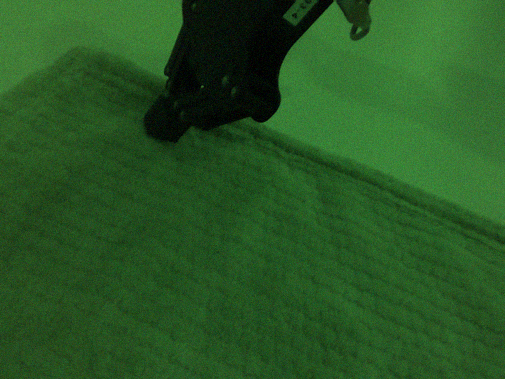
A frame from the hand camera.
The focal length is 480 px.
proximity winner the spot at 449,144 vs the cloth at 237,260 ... The cloth at 237,260
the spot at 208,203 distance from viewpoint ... 244 millimetres
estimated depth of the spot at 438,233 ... 267 millimetres
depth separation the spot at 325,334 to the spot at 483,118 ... 161 millimetres
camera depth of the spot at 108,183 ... 237 millimetres
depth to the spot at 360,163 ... 288 millimetres
